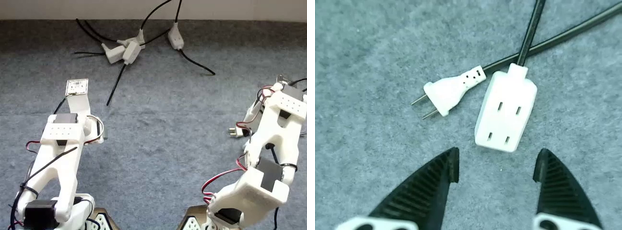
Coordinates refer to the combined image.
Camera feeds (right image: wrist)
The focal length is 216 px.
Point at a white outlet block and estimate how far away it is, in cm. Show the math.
Location: (505, 110)
Edge pixels: (493, 148), (520, 66)
Size in the image = √((520 − 493)² + (148 − 66)²) = 86 px
True size ≈ 5.9 cm
Distance = focal length × true size ÷ size in the image = 216 × 5.9 ÷ 86 = 14.8 cm
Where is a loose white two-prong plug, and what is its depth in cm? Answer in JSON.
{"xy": [445, 92], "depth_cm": 15.2}
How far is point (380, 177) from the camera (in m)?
0.197
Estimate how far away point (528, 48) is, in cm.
14.5
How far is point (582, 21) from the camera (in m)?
0.140
